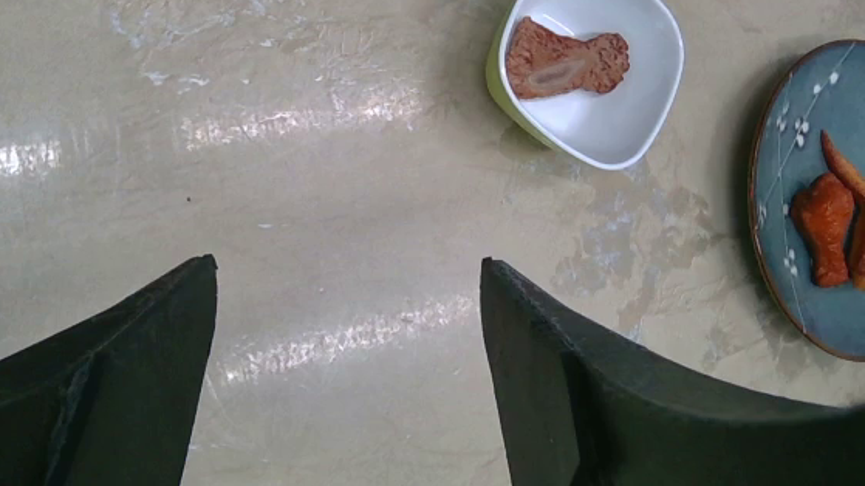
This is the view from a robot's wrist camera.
From the camera's view, is my hand to the left of the food seen at [550, 64]? yes
Would the gripper's fingertips be past the food seen at [550, 64] after a 5 inches push forward? no
